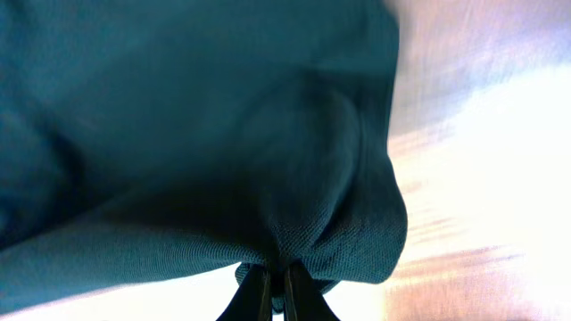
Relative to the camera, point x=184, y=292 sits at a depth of 0.355 m.
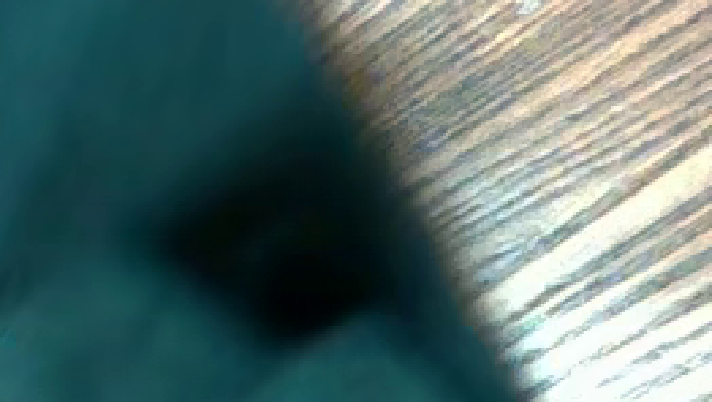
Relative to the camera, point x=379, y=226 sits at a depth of 0.121 m.
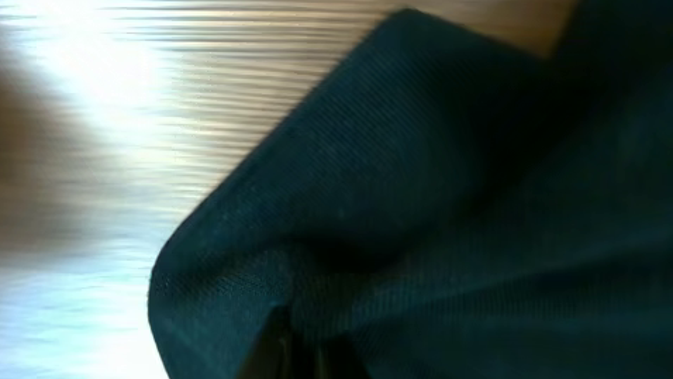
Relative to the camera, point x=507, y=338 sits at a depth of 0.129 m.
